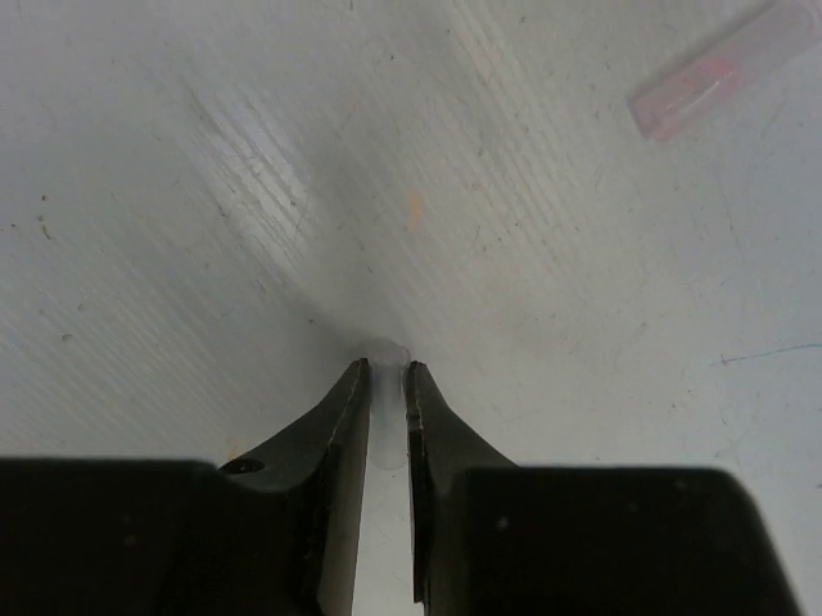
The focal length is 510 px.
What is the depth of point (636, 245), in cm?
14.2
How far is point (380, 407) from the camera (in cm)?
15.7
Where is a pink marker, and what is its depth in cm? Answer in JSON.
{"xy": [786, 28], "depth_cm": 12.0}
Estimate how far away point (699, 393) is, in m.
0.17
